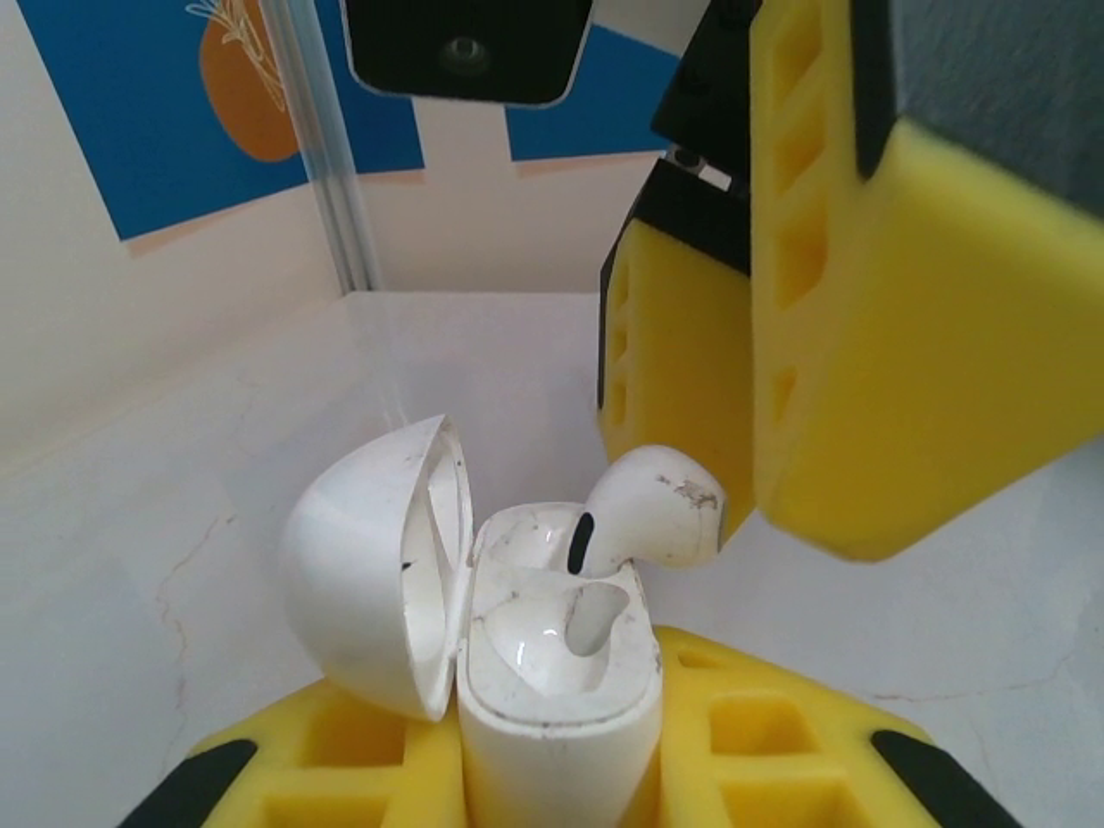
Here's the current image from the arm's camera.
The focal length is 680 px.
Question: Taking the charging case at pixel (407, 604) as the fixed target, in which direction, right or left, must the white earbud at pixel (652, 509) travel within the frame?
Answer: left

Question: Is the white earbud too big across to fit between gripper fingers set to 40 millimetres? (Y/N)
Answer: N

